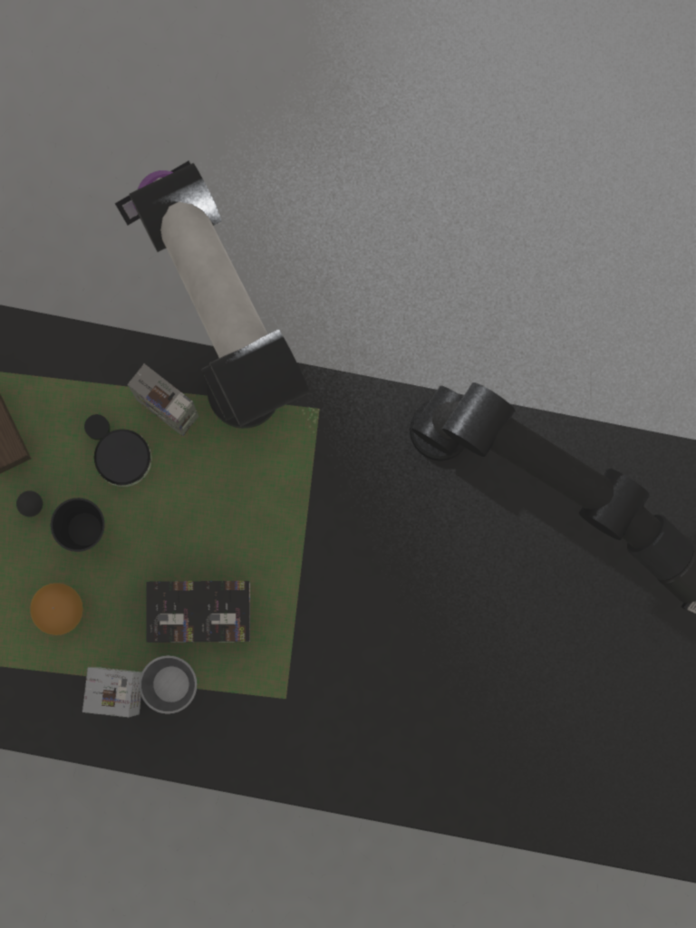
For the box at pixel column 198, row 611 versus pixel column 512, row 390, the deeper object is pixel column 512, row 390.
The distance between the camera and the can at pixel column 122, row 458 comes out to 317 cm.
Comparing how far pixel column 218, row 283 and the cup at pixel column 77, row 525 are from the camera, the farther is the cup at pixel column 77, row 525.
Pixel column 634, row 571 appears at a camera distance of 320 cm.
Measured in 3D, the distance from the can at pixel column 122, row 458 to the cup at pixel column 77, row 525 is 13 cm.
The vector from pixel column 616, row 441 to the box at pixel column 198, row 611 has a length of 69 cm.
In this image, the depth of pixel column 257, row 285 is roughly 404 cm.
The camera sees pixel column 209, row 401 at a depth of 318 cm.
